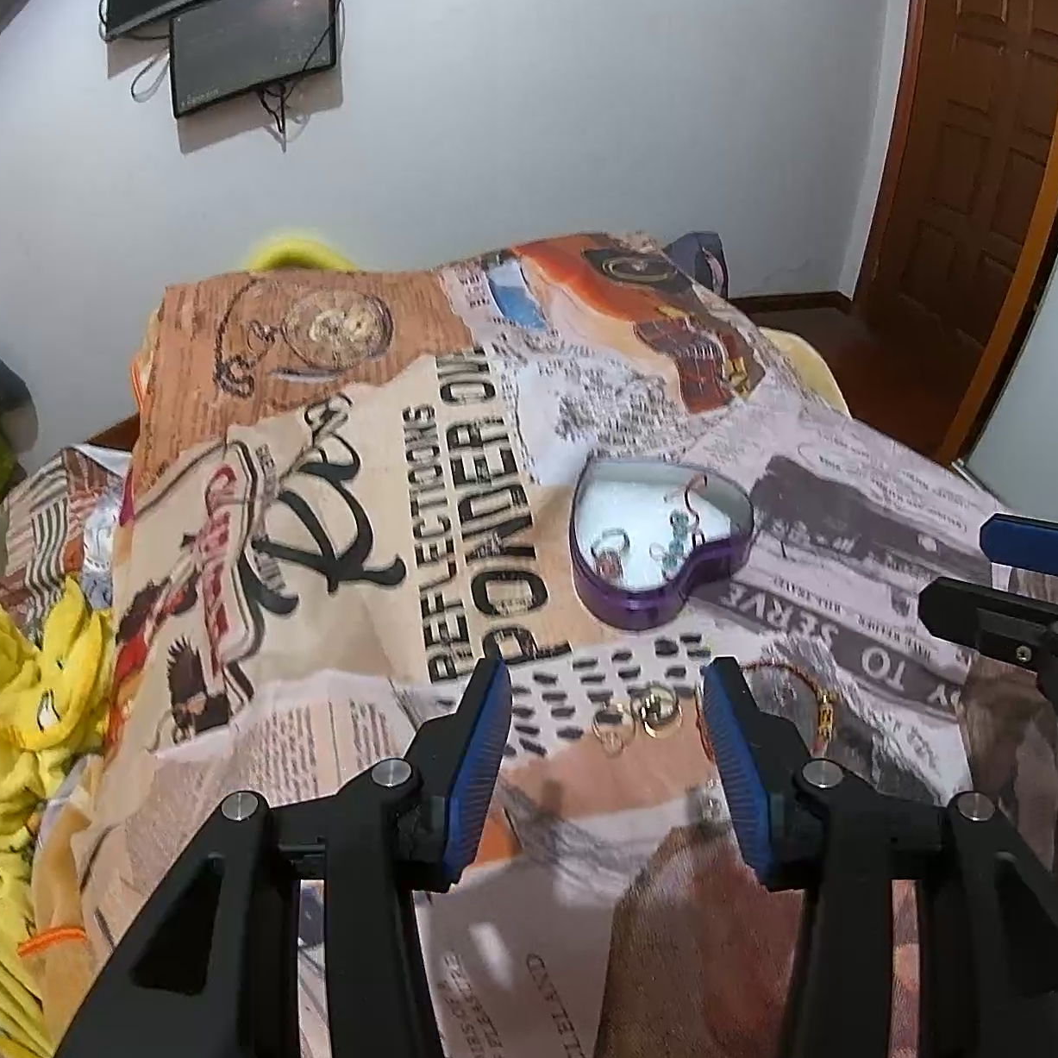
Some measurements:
1. What would you say the width of the purple heart-shaped box is?
a. 0.10 m
b. 0.02 m
c. 0.05 m
a
2. From the camera's point of view, is the brown door or the purple heart-shaped box farther away?
a. the purple heart-shaped box
b. the brown door
b
3. From the camera, how far is the newspaper-print bedspread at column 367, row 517?
a. 0.19 m
b. 0.30 m
b
